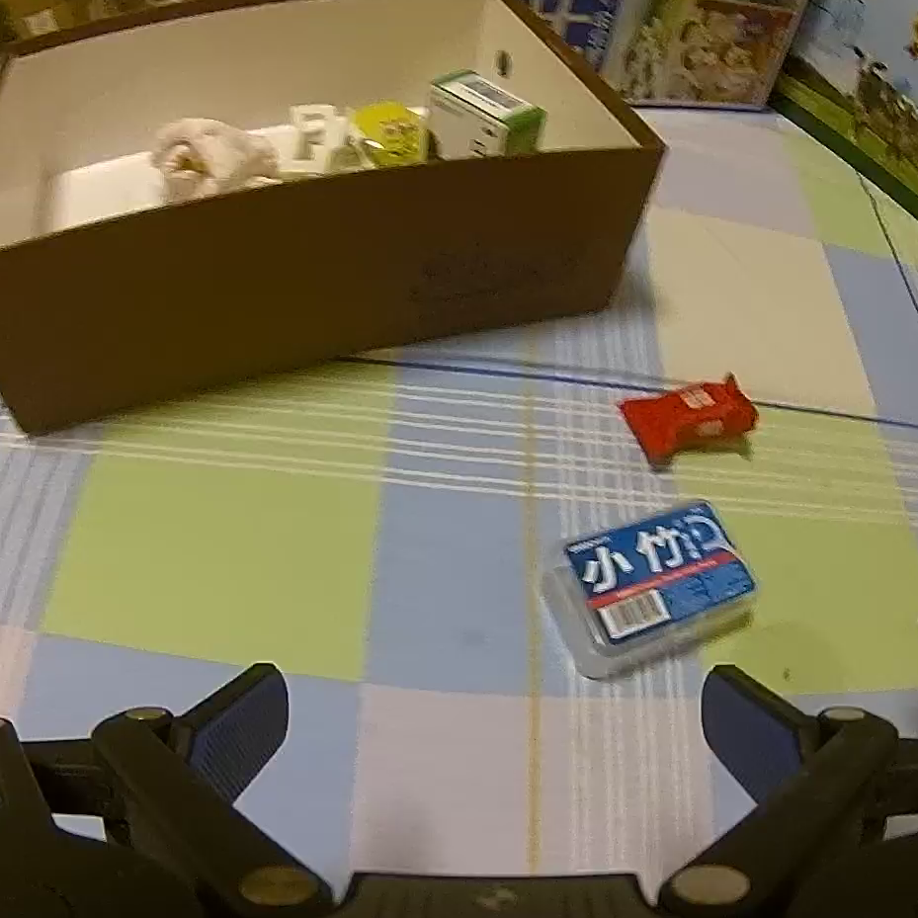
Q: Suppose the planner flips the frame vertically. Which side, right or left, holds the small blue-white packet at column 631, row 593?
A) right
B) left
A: A)
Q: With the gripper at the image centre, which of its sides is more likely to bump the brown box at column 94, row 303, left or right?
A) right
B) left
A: B)
